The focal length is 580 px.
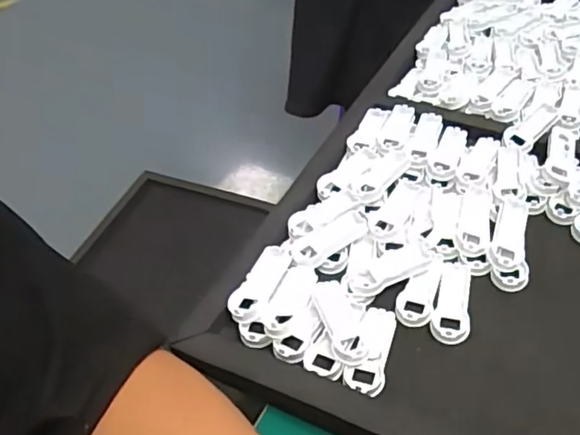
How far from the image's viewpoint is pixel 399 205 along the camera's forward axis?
0.409 meters

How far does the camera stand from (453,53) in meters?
0.535

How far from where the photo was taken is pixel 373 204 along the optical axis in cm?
41.6

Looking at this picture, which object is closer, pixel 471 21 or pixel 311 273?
pixel 311 273

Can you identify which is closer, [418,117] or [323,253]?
[323,253]

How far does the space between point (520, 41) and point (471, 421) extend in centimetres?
38.6

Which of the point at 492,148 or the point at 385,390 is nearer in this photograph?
the point at 385,390

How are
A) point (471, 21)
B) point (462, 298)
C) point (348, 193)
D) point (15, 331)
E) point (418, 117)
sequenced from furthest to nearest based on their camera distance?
1. point (471, 21)
2. point (418, 117)
3. point (348, 193)
4. point (462, 298)
5. point (15, 331)

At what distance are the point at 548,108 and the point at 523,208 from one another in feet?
0.348

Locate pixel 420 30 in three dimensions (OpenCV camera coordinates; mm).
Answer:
(128, -183, 557)

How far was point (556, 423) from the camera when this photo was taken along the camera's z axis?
0.301 m

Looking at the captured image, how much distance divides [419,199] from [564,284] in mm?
113

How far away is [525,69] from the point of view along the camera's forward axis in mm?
500

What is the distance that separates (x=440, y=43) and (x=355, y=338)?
13.09 inches

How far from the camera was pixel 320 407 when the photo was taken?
0.313 meters

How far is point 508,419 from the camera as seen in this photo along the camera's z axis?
301 mm

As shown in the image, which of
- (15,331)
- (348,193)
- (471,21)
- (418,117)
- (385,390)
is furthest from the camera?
(471,21)

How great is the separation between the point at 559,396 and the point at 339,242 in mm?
164

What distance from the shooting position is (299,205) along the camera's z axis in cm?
41.8

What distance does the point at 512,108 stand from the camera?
46.2 cm

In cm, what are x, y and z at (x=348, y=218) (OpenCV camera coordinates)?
(4.1, 0.1, 40.1)

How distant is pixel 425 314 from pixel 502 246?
72 millimetres

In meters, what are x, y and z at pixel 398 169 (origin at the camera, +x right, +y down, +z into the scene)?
(0.083, -0.037, 0.433)
